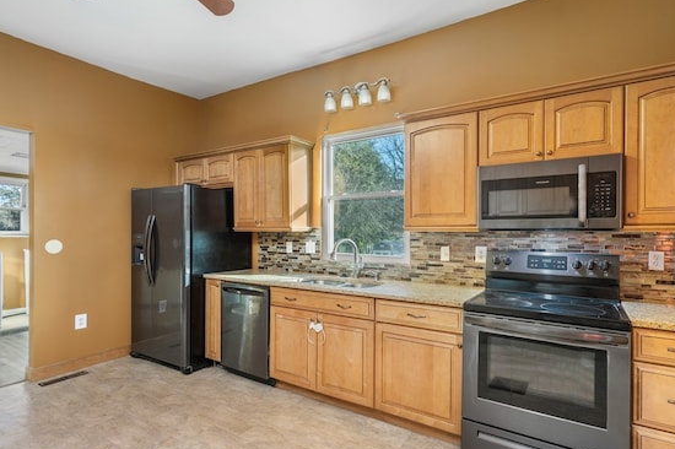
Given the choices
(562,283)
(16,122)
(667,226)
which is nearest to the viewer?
(667,226)

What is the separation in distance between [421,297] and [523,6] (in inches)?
84.4

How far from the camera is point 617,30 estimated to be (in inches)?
91.4

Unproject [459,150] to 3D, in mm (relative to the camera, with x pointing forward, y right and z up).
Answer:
(2467, 807, 487)

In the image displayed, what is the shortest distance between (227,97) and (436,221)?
3.03 metres

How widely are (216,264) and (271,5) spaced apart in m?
2.27

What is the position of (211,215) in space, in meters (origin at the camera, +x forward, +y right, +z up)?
(3.65, -1.19, 0.08)

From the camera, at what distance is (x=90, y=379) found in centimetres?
329

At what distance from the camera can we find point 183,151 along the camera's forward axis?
14.9 feet

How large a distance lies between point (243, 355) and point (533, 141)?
275cm

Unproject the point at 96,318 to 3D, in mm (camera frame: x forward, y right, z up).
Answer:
(3688, -2301, -903)

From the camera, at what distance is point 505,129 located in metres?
2.30

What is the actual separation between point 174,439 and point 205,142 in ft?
10.8

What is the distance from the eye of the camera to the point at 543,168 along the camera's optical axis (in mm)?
2154

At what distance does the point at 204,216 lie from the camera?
3.58 meters

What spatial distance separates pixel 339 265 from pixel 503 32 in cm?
225

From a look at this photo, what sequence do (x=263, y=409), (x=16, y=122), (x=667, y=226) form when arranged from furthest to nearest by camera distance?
1. (x=16, y=122)
2. (x=263, y=409)
3. (x=667, y=226)

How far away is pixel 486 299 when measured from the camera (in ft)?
7.12

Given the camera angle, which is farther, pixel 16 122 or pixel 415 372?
pixel 16 122

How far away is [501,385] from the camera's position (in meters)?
1.96

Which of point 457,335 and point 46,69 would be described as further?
point 46,69

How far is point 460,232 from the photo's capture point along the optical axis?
274 centimetres

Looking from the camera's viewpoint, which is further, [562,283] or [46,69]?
[46,69]
